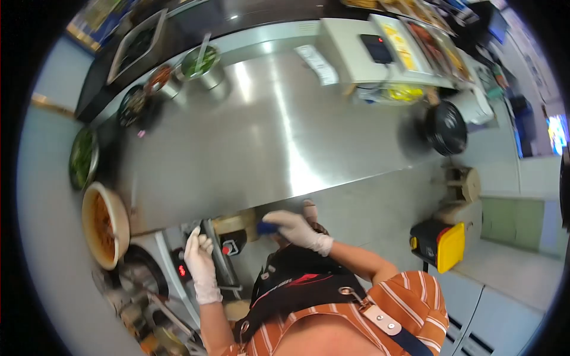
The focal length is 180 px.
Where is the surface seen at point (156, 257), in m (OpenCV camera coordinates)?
(-0.537, 0.268, 0.509)

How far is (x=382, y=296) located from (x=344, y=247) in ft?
0.763

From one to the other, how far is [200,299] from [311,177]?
46.50 inches

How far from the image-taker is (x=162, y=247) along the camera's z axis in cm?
51.9

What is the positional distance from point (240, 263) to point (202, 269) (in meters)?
1.077

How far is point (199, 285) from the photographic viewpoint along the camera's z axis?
325 millimetres

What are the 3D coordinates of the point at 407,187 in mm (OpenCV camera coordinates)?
(927, 1, 1324)

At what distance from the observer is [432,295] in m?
0.180

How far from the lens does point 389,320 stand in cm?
17.2

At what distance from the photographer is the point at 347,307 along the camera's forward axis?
22.2 cm

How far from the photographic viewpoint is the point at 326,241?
0.441 metres

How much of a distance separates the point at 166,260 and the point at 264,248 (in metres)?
0.809

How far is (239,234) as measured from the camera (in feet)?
3.580

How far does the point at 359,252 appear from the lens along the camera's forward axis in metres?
0.425

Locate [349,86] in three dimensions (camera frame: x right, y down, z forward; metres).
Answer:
(0.172, -0.326, 0.508)

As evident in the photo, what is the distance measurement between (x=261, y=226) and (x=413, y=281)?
392mm

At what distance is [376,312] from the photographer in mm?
197
